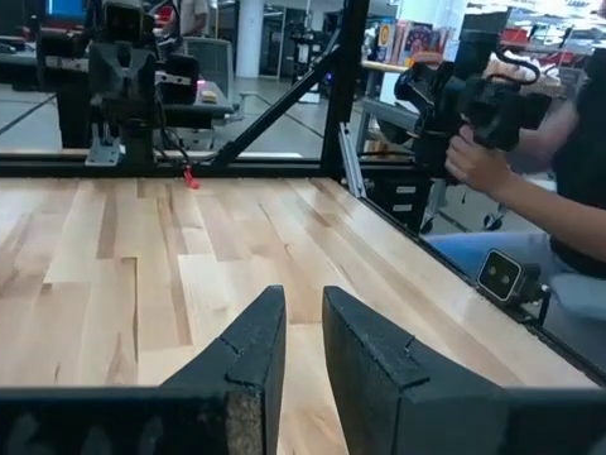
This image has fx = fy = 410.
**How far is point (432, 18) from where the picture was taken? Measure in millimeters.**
The depth is 3624 millimeters.

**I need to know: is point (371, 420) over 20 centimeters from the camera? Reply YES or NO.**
NO

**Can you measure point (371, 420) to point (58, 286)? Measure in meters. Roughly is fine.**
Estimated: 0.39 meters.

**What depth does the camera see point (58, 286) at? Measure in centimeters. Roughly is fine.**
About 37 centimeters from the camera.

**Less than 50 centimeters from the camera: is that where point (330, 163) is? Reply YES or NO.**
NO

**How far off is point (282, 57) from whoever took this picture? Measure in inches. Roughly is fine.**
Around 175 inches.

